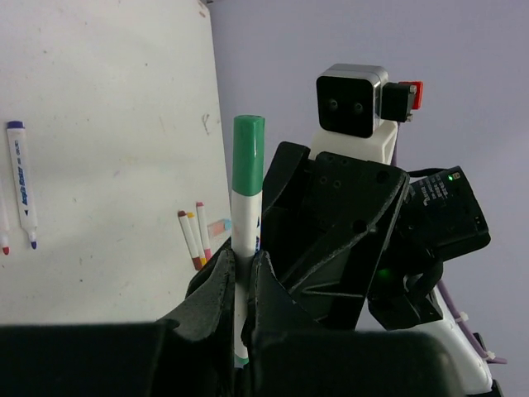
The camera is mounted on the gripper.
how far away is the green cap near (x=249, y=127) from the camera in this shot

It's about 12.1cm away.

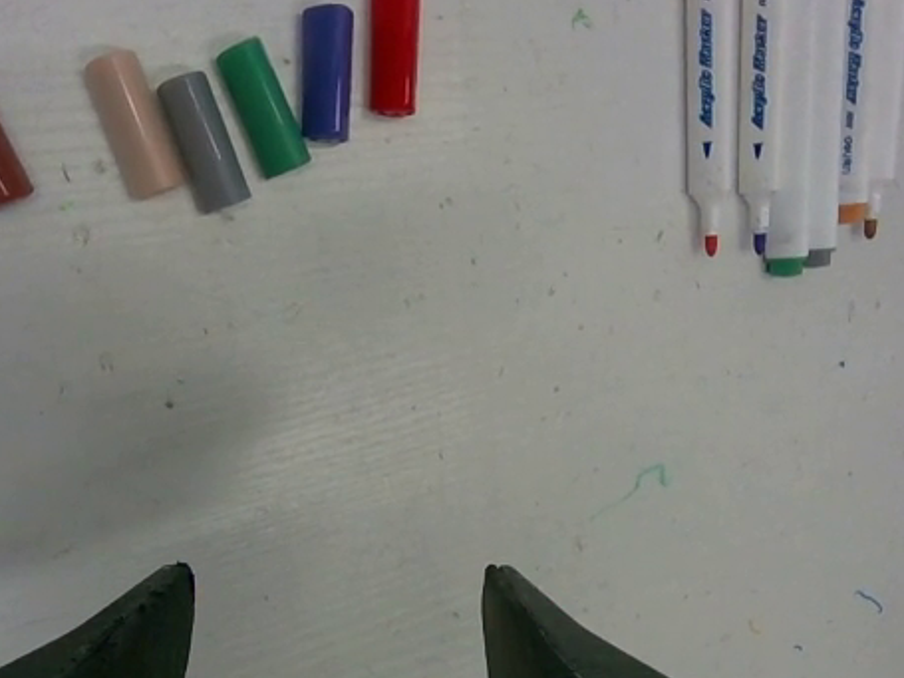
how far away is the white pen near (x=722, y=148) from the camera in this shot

It's about 23.9cm away.

